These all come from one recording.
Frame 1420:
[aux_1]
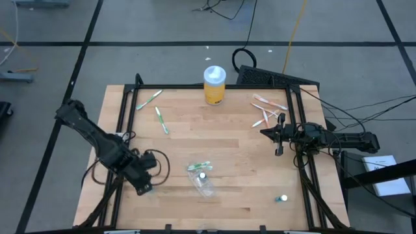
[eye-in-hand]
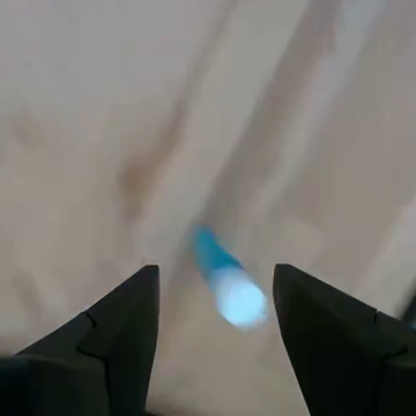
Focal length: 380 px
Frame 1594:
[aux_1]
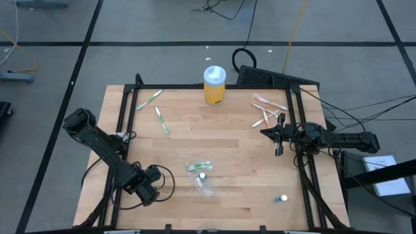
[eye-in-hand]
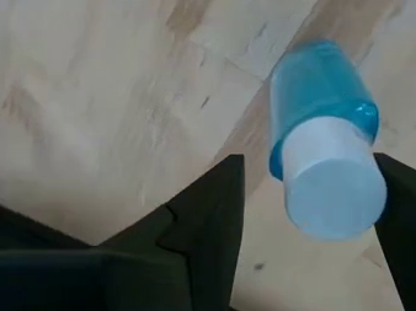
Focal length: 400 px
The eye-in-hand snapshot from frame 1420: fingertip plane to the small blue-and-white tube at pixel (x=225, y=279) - 69 millimetres
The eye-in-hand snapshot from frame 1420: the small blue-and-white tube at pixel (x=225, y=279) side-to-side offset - 13 millimetres right
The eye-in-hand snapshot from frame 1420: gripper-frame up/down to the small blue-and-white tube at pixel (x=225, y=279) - 41 millimetres down
